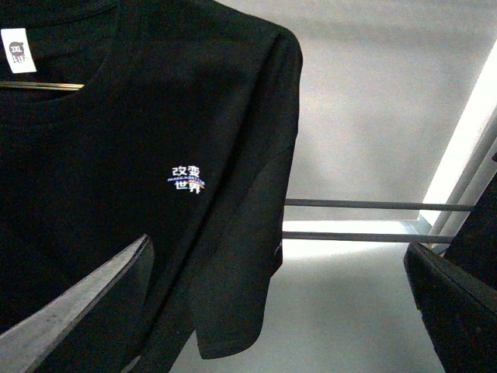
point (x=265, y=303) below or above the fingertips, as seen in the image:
below
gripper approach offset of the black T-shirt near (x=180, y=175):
20 cm
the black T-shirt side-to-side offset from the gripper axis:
8 cm left
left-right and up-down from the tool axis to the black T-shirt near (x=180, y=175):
8 cm left; 7 cm down
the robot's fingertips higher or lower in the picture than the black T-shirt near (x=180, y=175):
lower
